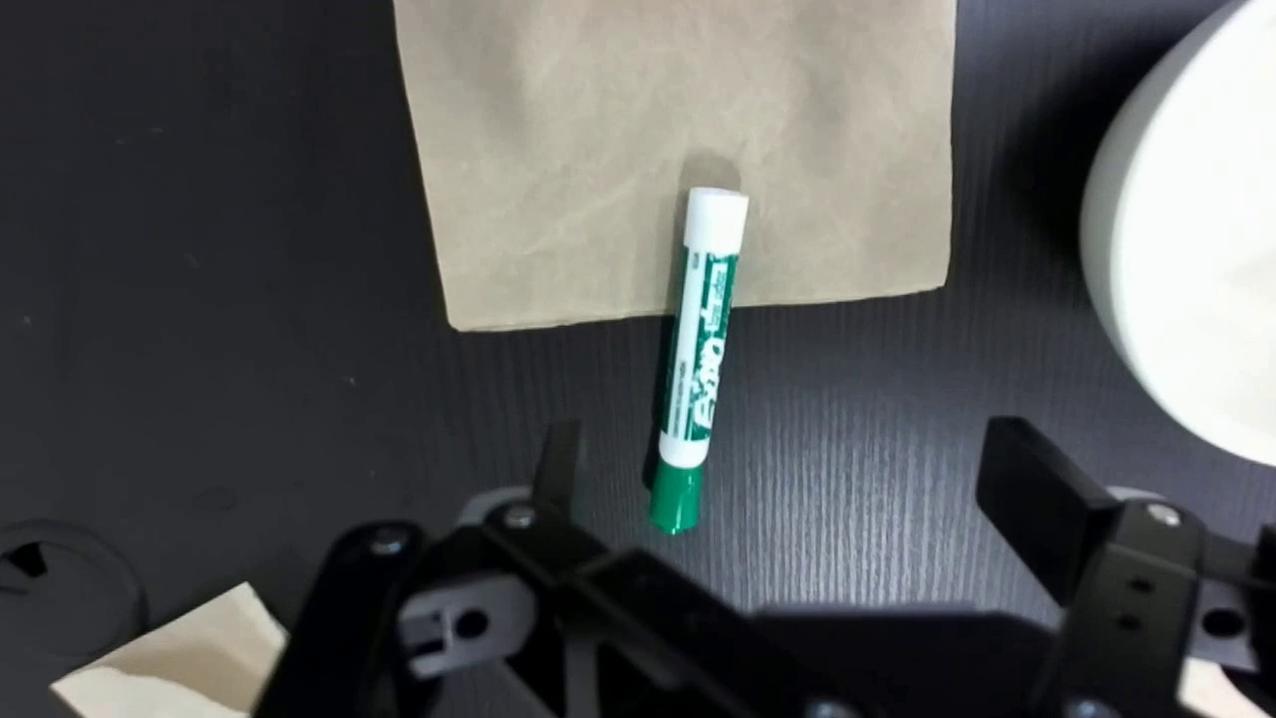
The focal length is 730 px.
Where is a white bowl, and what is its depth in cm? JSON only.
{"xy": [1130, 229], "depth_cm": 17.5}
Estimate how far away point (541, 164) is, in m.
0.227
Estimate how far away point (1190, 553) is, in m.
0.105
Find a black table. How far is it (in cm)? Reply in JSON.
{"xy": [229, 298], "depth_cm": 24.9}
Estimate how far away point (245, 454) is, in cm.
26.8
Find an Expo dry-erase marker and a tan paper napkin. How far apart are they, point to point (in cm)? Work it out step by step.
Expo dry-erase marker: pixel (698, 349), depth: about 22.8 cm
Tan paper napkin: pixel (599, 179), depth: about 22.8 cm
Offset across the image: about 6.1 cm
Depth offset = 22.8 - 22.8 = 0.0 cm
Total distance = sqrt(offset across the image^2 + depth offset^2) = sqrt(6.1^2 + 0.0^2) = 6.1 cm
